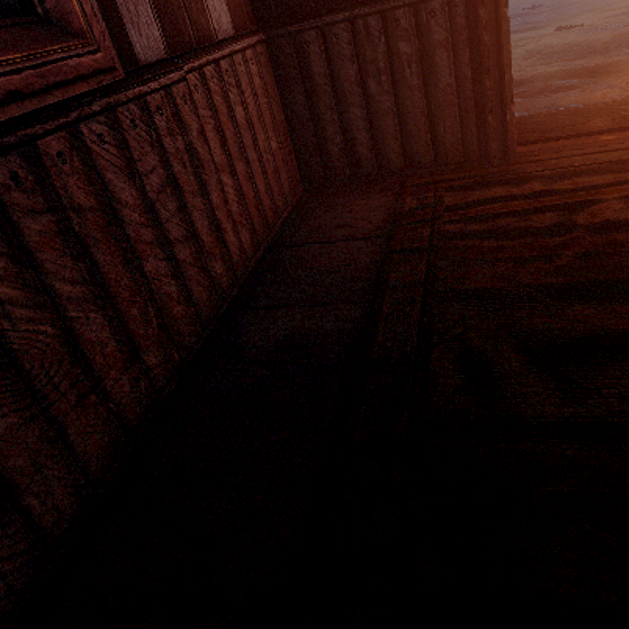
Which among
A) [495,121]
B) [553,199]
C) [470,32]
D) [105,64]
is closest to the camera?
[105,64]

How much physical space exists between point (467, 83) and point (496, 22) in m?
0.28

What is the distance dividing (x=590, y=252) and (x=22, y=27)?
5.49 ft

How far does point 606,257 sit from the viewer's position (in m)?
1.54

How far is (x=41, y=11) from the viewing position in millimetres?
1086

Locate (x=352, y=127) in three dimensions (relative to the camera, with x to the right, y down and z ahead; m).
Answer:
(0.20, -0.97, 2.49)

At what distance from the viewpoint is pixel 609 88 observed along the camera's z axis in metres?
6.10

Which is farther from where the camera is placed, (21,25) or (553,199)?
(553,199)

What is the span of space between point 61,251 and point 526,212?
1622 mm

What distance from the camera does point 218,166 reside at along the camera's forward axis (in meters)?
1.86

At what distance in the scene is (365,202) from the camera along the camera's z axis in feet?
7.93

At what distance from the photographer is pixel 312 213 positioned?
246 cm

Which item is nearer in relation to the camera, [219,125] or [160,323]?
[160,323]

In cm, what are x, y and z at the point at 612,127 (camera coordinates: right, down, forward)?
(144, -91, 234)

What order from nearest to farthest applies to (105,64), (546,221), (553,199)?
(105,64)
(546,221)
(553,199)

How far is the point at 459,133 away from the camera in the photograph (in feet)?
7.83

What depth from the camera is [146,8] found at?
152 centimetres

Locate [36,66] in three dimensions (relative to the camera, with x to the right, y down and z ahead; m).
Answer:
(-0.61, -0.54, 1.03)

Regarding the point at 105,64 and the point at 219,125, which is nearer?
the point at 105,64

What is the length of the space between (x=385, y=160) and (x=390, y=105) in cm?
28

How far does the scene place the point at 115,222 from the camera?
4.34 feet

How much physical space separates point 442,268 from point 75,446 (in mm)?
1205

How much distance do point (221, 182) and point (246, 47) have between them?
0.74 m
